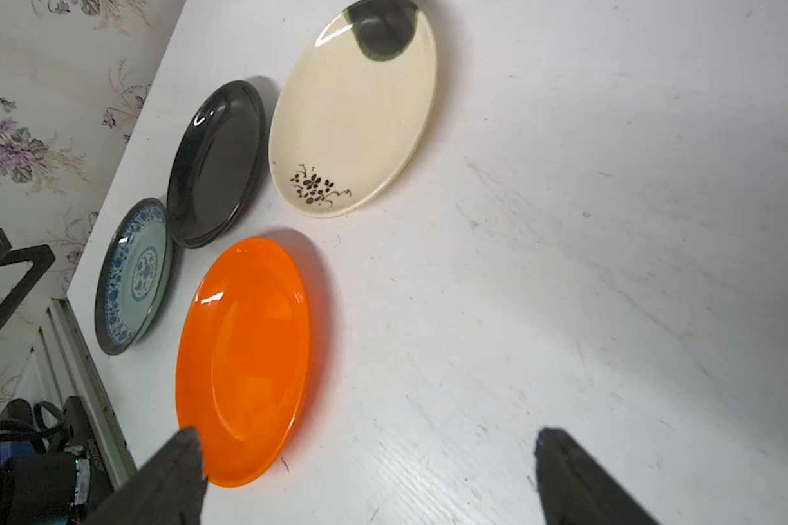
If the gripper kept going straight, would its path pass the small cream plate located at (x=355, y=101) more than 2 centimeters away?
Nope.

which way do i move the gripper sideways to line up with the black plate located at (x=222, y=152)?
Left.

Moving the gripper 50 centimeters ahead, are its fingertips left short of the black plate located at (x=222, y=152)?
Nope.

